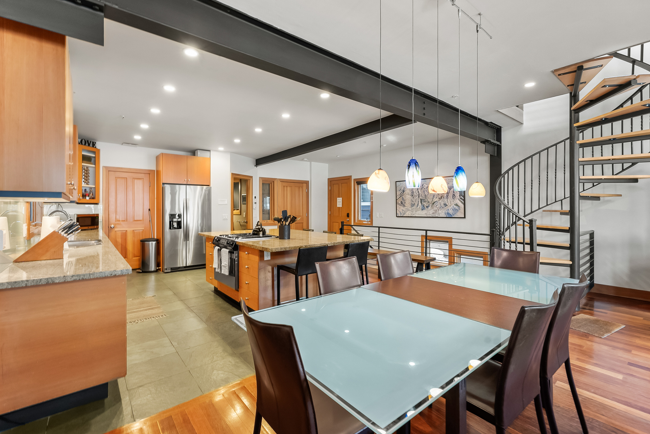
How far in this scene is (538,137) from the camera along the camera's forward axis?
4542 mm

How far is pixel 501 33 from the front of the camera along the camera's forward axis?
2159 mm

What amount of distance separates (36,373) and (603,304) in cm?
559

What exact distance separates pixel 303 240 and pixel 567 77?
130 inches

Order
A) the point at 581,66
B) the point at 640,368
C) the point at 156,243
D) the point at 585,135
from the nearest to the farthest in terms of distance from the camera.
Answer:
1. the point at 640,368
2. the point at 581,66
3. the point at 585,135
4. the point at 156,243

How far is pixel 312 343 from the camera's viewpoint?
1180 mm

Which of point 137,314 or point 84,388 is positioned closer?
point 84,388

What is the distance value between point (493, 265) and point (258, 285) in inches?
96.0

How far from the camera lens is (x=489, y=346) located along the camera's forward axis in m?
1.13

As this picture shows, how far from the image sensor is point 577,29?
6.87 feet

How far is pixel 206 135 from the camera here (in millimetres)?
5190

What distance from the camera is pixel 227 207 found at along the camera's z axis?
21.9 feet

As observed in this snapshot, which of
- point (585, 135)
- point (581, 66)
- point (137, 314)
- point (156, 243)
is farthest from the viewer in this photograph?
point (156, 243)

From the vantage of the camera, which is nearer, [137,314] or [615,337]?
[615,337]

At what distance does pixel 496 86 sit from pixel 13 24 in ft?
12.8

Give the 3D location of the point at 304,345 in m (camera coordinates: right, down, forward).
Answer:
(-0.08, 0.52, 1.16)

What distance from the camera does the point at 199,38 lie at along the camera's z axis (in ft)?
6.00

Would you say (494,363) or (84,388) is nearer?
(494,363)

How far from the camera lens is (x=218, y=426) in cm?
171

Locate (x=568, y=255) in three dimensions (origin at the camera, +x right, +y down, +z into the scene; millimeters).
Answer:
(3899, 614, 4528)

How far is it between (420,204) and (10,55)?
6.06m

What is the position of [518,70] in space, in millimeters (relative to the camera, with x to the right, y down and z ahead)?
(1866, -1414, 2697)

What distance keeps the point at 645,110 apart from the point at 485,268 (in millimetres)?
2335
